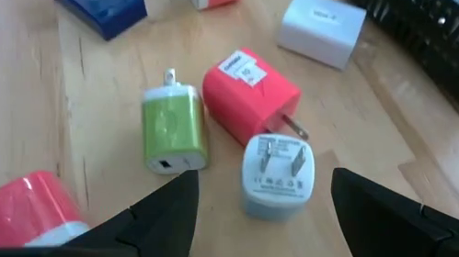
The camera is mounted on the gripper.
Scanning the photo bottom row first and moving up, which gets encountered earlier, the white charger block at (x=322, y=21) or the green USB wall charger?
The green USB wall charger.

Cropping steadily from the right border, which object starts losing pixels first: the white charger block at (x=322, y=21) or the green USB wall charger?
The white charger block.

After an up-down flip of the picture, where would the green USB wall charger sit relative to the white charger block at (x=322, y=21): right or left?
Left.

